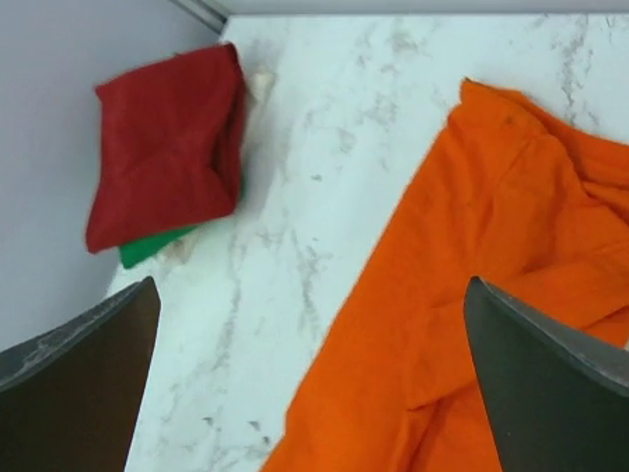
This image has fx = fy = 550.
1. how far away is pixel 534,171 from the camera in this shot
(in inches)
About 13.8 in
2. how far away is pixel 604,189 from the camera in this shot
(in inches)
About 12.6 in
3. how far away is pixel 299,236 from the camera in this shot
(in inches)
About 20.1 in
4. how far away is pixel 199,60 from the camera in this shot
(in inches)
About 23.5 in
